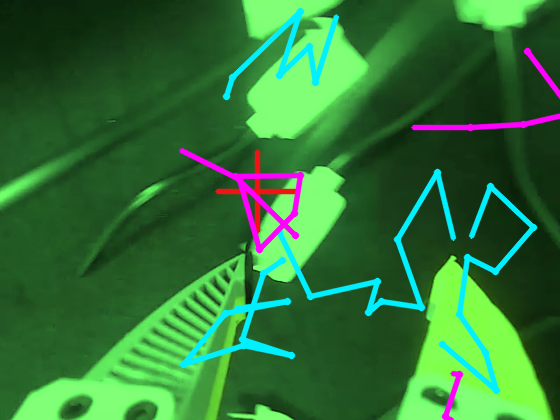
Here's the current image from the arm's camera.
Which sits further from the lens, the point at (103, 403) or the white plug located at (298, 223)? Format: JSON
{"estimate": "white plug located at (298, 223)"}
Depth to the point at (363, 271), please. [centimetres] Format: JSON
{"estimate_cm": 20.1}
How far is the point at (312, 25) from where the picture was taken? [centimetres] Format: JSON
{"estimate_cm": 19.1}
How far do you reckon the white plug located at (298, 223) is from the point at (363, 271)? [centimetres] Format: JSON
{"estimate_cm": 4.7}
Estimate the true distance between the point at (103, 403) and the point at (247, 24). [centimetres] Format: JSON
{"estimate_cm": 18.4}
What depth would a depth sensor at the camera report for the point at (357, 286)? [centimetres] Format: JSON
{"estimate_cm": 20.1}
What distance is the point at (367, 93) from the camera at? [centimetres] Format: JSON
{"estimate_cm": 19.8}
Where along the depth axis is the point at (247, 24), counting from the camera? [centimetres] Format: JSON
{"estimate_cm": 20.3}
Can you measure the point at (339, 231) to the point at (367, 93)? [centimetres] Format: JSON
{"estimate_cm": 7.0}
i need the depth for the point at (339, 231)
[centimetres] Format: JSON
{"estimate_cm": 20.1}
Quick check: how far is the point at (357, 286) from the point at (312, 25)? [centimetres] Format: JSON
{"estimate_cm": 13.0}
